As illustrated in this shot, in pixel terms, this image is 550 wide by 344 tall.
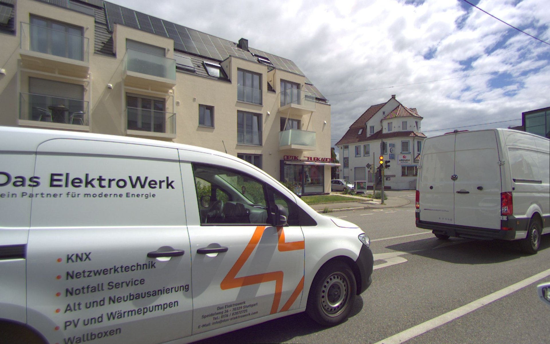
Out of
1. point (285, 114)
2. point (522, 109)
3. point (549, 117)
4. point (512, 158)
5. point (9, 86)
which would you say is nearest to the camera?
point (512, 158)

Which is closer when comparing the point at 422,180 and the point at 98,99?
the point at 422,180

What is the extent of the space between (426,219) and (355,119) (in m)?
44.9

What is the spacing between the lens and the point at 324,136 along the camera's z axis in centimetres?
2373

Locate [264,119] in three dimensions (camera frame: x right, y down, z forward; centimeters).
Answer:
(-89, -370, 2008)

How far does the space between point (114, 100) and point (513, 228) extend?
1649cm

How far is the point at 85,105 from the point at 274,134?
37.6 ft

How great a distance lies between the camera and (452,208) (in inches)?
241

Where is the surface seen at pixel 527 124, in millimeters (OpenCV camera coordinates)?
(30838, -5879, 34762)

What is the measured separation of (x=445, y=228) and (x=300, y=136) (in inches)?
576

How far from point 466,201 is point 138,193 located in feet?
20.8

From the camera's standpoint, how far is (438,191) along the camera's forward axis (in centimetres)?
639

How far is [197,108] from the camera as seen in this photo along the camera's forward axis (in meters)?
17.4

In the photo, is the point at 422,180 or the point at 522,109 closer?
the point at 422,180

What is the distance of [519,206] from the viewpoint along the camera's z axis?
5712mm

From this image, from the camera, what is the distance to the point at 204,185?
2.30 meters

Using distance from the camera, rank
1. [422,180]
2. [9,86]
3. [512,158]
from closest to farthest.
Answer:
[512,158] → [422,180] → [9,86]

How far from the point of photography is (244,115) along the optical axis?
1930 centimetres

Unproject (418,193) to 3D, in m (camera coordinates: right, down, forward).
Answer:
(3.43, 0.46, 6.84)

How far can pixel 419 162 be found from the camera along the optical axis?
22.5 feet

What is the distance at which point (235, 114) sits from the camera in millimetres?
18725

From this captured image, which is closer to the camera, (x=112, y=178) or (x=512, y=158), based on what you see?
(x=112, y=178)

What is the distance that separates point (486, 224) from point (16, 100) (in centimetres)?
1666
